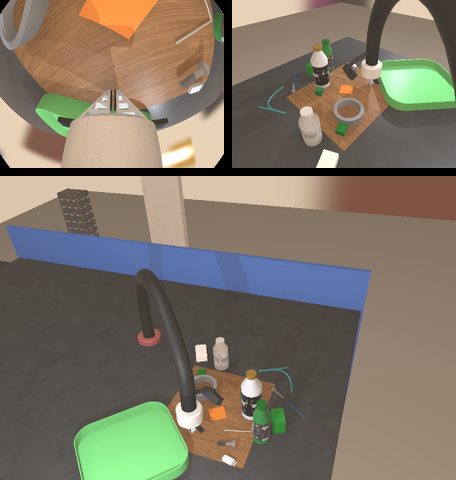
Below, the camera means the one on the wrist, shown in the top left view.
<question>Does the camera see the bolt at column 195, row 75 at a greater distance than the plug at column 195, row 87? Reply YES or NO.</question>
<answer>NO</answer>
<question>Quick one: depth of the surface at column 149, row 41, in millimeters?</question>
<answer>64 millimeters</answer>
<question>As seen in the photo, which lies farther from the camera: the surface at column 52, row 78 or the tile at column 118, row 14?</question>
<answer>the surface at column 52, row 78</answer>
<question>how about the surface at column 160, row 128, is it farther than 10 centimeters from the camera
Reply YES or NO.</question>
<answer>YES</answer>
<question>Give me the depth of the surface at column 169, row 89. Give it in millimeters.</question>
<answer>105 millimeters</answer>
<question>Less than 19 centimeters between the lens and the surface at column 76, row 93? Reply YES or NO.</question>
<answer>YES</answer>
